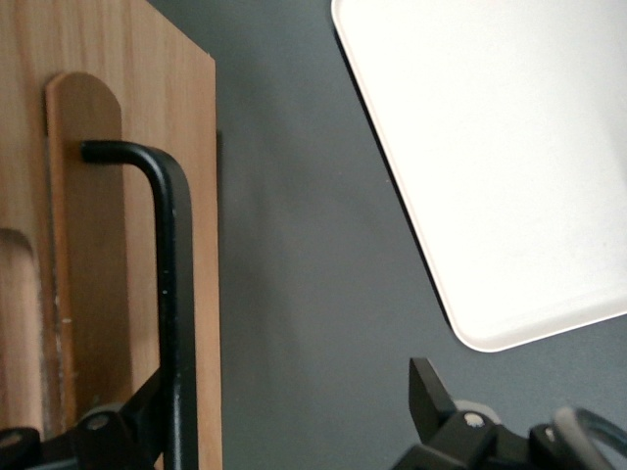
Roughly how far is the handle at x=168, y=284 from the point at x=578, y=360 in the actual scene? 15.9 inches
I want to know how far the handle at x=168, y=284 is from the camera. 4.6 inches
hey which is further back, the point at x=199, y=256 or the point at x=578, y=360 The point at x=578, y=360
